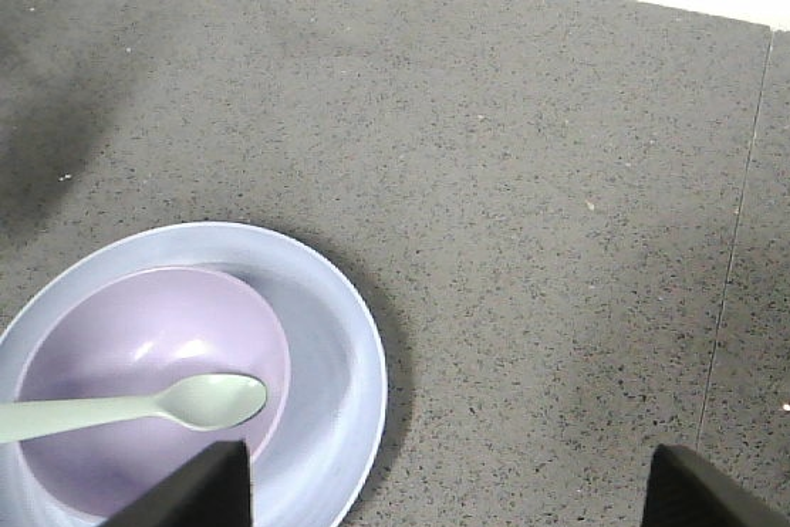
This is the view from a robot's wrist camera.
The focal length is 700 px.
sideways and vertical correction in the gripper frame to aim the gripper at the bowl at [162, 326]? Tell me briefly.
Go 170 mm left and 81 mm down.
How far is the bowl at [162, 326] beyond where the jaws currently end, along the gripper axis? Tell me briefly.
286 mm from the fingertips.
